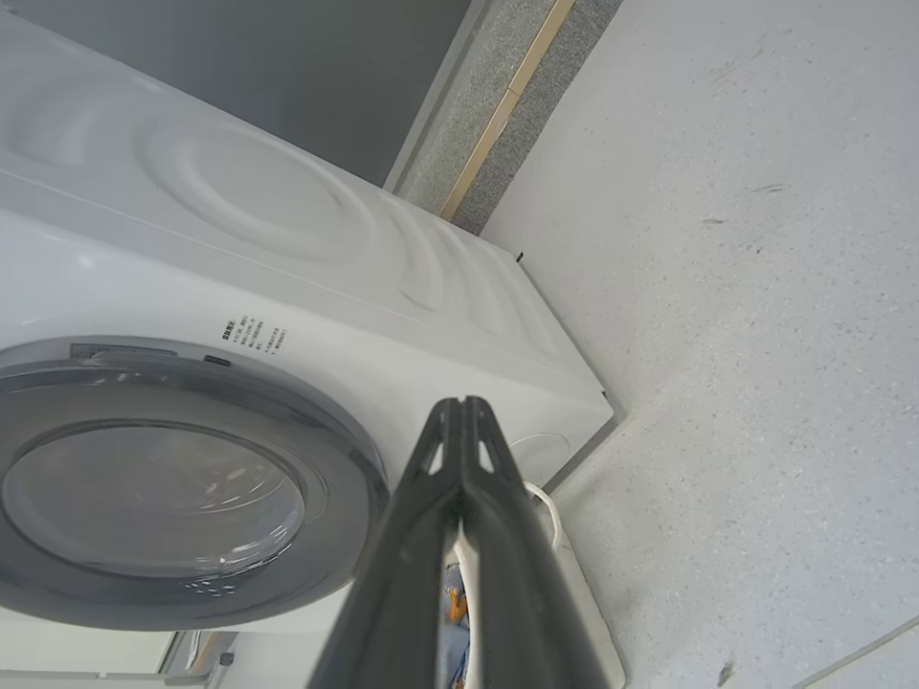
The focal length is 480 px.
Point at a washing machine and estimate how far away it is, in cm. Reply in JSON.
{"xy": [169, 333], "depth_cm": 39.6}
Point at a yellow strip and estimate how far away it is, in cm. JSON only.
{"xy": [552, 25], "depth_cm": 90.0}
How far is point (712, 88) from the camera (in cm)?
70.1
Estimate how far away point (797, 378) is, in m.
0.463
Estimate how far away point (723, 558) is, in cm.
46.4
